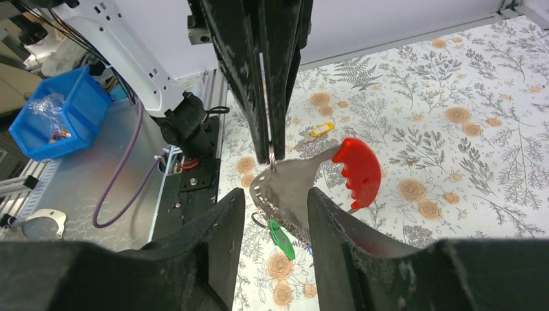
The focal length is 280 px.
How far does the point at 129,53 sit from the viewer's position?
40.5cm

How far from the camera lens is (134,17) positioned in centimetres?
68.9

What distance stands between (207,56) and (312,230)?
756 millimetres

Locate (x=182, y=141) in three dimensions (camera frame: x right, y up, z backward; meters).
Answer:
(-0.180, 0.033, -0.535)

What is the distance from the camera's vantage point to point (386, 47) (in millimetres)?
676

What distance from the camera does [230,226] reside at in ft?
0.351

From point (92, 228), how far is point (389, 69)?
0.717 m

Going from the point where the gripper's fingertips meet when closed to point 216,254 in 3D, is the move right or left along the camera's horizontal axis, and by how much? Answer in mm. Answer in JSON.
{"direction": "left", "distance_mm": 18}

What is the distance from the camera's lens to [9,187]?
27.19 inches

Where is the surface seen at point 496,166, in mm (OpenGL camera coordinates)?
(341, -12, -429)

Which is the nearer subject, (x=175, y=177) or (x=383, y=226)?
(x=383, y=226)

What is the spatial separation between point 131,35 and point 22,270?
18.08 inches

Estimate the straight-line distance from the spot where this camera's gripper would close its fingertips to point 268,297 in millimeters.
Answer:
311

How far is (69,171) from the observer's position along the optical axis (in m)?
0.700

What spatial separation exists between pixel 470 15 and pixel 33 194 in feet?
3.893

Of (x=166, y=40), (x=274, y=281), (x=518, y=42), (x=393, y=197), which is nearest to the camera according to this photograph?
(x=274, y=281)

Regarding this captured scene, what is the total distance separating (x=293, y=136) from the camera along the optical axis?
0.576 m

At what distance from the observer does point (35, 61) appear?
3.696 feet

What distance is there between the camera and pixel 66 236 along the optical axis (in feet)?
1.872

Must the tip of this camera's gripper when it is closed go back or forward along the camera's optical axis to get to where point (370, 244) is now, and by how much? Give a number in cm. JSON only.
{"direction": "back", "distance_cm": 7.5}

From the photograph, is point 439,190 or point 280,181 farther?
point 439,190

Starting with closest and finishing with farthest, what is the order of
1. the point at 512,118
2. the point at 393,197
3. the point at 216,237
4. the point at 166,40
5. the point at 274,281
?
the point at 216,237 < the point at 274,281 < the point at 393,197 < the point at 512,118 < the point at 166,40

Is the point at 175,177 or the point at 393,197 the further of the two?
the point at 175,177

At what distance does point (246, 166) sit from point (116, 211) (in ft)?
0.946

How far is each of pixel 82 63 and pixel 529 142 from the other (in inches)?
42.25

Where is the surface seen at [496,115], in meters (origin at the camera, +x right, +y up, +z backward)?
(0.382, 0.075, -0.483)

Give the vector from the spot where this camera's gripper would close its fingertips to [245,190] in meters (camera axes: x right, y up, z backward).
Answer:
(-0.058, -0.041, -0.375)
